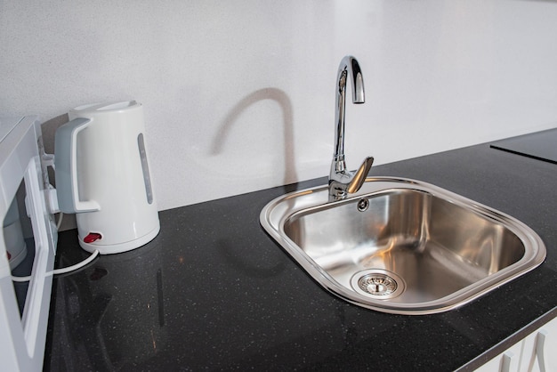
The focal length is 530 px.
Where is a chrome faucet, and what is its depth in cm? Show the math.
Position in the image: (338, 162)
Edges: (343, 198), (349, 55)
Size in pixels = √((349 − 343)² + (198 − 55)²) = 143 px
True size ≈ 26.8 cm
Depth = focal length × true size / size in pixels = 530 × 26.8 / 143 = 99.3 cm
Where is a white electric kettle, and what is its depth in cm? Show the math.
Position in the image: (106, 177)
Edges: (95, 104), (118, 252)
Size in pixels = √((118 − 95)² + (252 − 104)²) = 150 px
True size ≈ 22.6 cm
Depth = focal length × true size / size in pixels = 530 × 22.6 / 150 = 79.9 cm
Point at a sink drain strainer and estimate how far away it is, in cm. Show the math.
Position in the image: (377, 283)
Edges: (351, 280), (404, 287)
Size in pixels = √((404 − 351)² + (287 − 280)²) = 53 px
True size ≈ 10.3 cm
Depth = focal length × true size / size in pixels = 530 × 10.3 / 53 = 103.0 cm
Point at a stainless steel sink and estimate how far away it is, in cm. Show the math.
Position in the image: (402, 244)
Edges: (261, 222), (541, 260)
Size in pixels = √((541 − 261)² + (260 − 222)²) = 283 px
True size ≈ 54.9 cm
Depth = focal length × true size / size in pixels = 530 × 54.9 / 283 = 102.8 cm
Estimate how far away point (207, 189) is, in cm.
100.8
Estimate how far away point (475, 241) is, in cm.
97.9
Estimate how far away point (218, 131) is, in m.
0.97
